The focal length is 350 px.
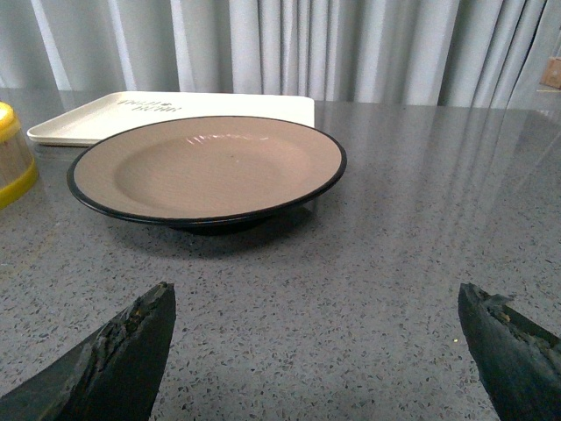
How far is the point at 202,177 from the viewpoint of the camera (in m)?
0.33

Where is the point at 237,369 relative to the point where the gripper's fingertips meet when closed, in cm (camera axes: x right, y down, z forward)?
(-2.9, 5.5, 7.4)

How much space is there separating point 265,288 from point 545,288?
185 millimetres

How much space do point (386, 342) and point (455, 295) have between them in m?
0.07

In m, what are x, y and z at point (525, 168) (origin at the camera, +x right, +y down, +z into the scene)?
(0.286, -0.054, 0.404)

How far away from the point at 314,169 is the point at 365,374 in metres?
0.17

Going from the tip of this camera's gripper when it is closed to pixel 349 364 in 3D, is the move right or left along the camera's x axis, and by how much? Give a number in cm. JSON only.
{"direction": "right", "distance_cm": 2.7}

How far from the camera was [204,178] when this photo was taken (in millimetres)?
328

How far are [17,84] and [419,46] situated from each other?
33.13 inches

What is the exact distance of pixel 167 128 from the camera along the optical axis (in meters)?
0.36

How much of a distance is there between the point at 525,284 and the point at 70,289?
0.984 ft

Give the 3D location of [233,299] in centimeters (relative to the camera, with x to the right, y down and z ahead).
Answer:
(-2.9, 5.3, 21.7)

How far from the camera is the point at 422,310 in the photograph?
0.21 m

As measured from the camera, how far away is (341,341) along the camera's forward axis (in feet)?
0.62

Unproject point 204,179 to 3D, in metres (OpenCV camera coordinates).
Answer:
(-0.071, -0.033, 0.327)

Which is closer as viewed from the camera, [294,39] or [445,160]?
[445,160]

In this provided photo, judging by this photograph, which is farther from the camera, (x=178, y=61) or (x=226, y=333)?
(x=178, y=61)

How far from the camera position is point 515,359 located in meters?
0.08

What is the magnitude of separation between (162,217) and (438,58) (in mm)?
614

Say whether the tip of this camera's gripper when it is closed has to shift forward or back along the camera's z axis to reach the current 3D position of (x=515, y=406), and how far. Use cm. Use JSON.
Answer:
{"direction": "back", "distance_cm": 2.2}

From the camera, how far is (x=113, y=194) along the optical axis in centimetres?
25.7

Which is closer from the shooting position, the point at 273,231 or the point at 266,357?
the point at 266,357

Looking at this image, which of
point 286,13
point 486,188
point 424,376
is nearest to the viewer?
point 424,376

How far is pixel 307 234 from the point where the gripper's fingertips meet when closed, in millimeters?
180

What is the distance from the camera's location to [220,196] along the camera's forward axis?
30.4 centimetres

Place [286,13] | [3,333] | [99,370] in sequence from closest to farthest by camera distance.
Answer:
[99,370], [3,333], [286,13]

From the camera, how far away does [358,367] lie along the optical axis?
6.92 inches
